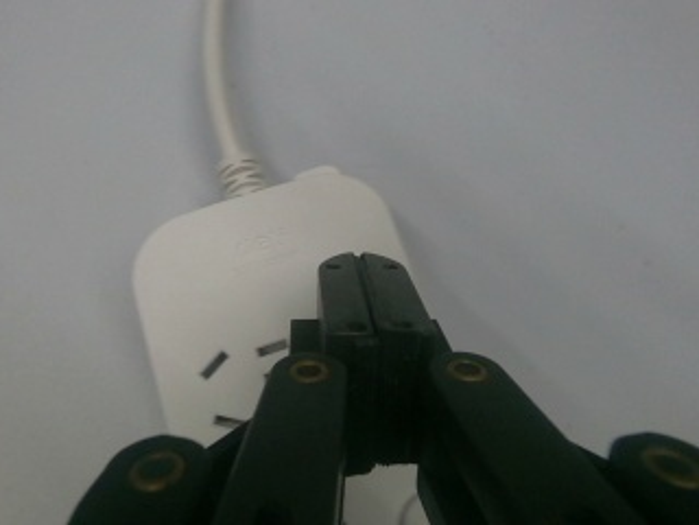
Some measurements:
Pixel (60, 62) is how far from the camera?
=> It's 6.5 inches away.
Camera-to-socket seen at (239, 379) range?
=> I'd estimate 4.5 inches.
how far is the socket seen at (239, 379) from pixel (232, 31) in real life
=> I get 5.3 inches.
